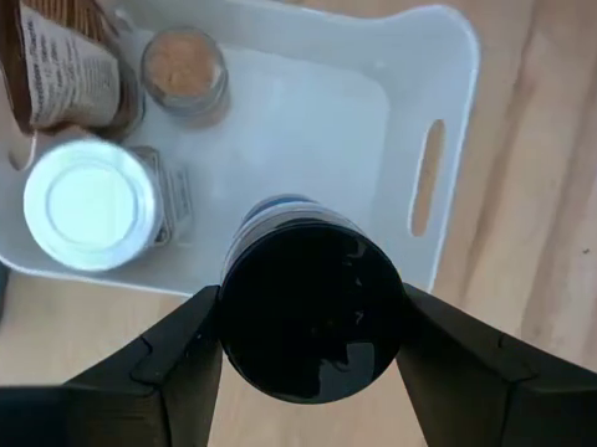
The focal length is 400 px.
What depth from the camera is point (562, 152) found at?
271 mm

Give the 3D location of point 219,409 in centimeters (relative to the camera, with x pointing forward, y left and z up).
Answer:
(25.3, 5.1, -11.9)

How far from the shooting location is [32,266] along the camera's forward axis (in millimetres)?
157

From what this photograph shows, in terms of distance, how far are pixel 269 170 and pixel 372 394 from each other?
160 millimetres

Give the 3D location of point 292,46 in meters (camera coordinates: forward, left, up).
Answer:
(0.223, 0.003, 0.098)

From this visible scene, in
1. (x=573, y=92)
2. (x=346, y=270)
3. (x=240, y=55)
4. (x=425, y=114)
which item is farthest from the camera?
(x=573, y=92)

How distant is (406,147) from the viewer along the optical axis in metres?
0.233

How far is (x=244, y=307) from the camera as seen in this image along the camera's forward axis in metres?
0.088

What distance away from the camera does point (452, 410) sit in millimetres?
76

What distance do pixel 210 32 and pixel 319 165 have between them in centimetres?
10.0

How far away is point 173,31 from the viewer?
176 mm

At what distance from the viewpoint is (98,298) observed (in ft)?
0.786

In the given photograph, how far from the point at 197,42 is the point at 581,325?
0.297m

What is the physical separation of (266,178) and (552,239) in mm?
191

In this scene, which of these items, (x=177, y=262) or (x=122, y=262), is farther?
(x=177, y=262)

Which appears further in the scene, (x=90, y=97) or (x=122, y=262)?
(x=90, y=97)

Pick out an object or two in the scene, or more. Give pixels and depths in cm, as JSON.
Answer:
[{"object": "brown packet", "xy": [51, 62], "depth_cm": 13.6}, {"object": "white-lidded jar", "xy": [91, 205], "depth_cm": 12.8}, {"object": "bin", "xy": [362, 112], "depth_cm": 25.0}, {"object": "small spice jar", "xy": [184, 68], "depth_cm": 17.7}]

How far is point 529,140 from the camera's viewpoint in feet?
0.877
